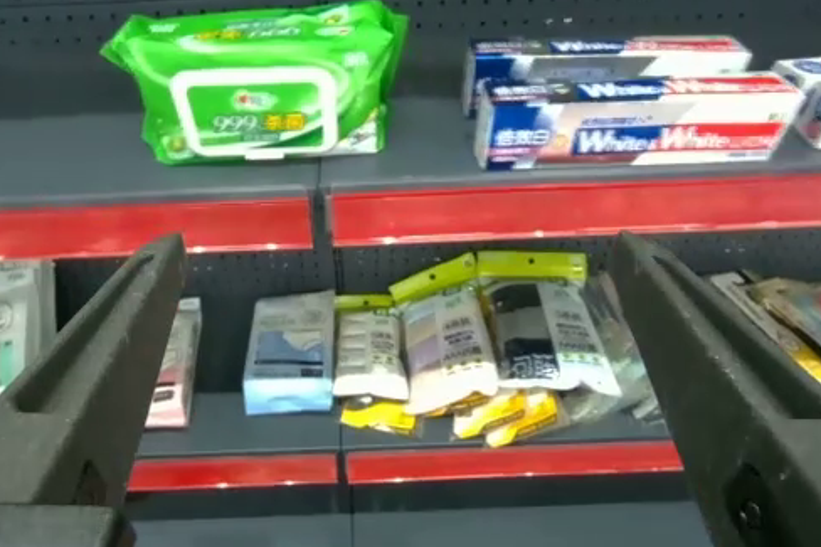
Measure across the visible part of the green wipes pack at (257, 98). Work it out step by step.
True size ≈ 11.0 cm
Endpoints: (252, 10), (262, 158)
Size in the image = √((262 - 252)² + (158 - 10)²) = 148 px
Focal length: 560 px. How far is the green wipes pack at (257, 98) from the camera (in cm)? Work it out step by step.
Distance from the camera = focal length · true size / size in the image = 560 · 11.0 / 148 = 41.6 cm
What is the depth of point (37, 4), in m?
0.611
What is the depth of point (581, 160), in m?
0.428
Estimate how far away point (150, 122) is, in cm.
43.2
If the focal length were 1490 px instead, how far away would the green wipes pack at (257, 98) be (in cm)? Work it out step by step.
Distance from the camera = focal length · true size / size in the image = 1490 · 11.0 / 148 = 110.7 cm
